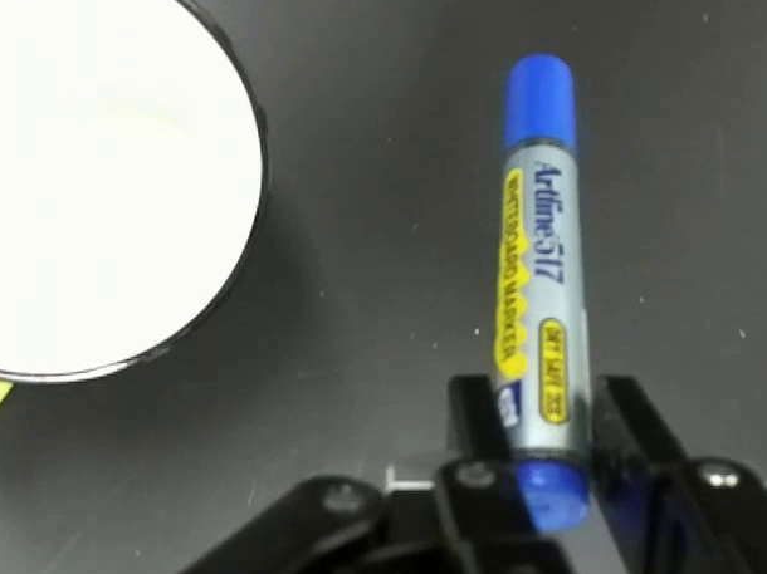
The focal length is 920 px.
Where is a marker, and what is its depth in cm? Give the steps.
Position in the image: (543, 356)
Edge pixels: (496, 295), (582, 290)
Size in the image = sqrt((582 - 496)**2 + (295 - 290)**2) = 86 px
Real size ~ 1.8 cm
Depth = focal length * real size / size in the image = 920 * 1.8 / 86 = 19.3 cm
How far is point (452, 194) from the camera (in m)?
0.30
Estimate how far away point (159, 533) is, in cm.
28.9
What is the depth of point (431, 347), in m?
0.30
